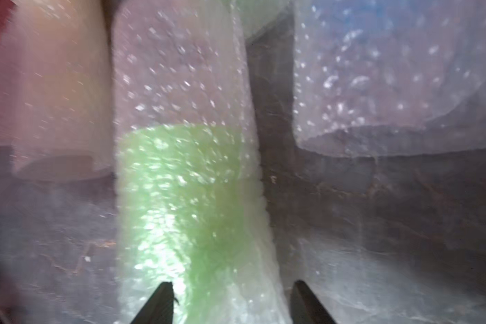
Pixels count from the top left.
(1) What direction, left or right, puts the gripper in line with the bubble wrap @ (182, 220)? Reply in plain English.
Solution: Confirmed: left.
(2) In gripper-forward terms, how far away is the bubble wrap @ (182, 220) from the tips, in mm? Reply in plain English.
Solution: That'd be 40 mm.
